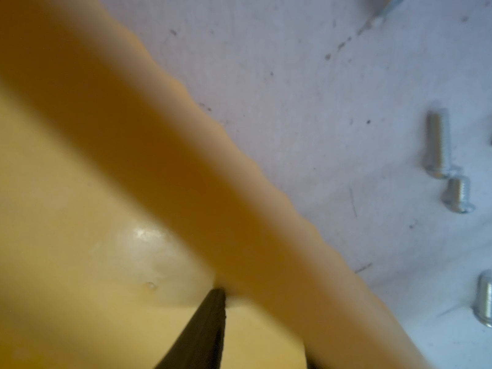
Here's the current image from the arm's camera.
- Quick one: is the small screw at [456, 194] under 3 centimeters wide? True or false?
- true
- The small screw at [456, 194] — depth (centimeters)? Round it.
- 9 centimeters
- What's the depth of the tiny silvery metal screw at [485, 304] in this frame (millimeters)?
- 107 millimeters
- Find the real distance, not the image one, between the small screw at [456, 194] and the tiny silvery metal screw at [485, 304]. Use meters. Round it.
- 0.06 meters
